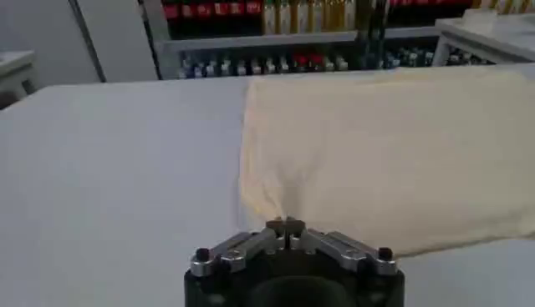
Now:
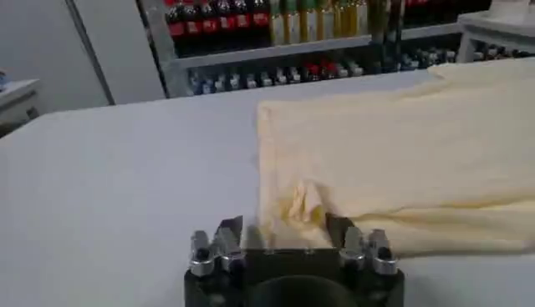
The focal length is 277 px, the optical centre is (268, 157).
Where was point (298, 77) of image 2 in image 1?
[286, 66]
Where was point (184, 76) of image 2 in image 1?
[177, 58]
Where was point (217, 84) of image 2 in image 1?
[209, 68]
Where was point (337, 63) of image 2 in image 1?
[324, 56]
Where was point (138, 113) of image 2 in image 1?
[134, 91]
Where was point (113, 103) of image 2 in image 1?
[105, 80]
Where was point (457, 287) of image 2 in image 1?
[361, 226]
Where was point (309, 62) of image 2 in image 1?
[298, 53]
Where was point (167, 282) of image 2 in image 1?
[160, 217]
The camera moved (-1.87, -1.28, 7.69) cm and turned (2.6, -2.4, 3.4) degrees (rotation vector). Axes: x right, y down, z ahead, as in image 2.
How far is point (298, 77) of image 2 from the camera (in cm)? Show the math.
In image 1: (286, 66)
Lens distortion: small
Corrected for the turn = (286, 66) rotated by (-2.6, 2.4, -3.4) degrees = (292, 78)
Shift in x = 292 - 298 = -6 px, too small to triangulate
Estimated depth ≈ 130.0 cm
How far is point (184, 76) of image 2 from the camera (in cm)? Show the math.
In image 1: (177, 58)
Lens distortion: small
Corrected for the turn = (177, 58) rotated by (-2.6, 2.4, -3.4) degrees = (186, 78)
Shift in x = 186 - 184 = 2 px, too small to triangulate
Estimated depth ≈ 141.9 cm
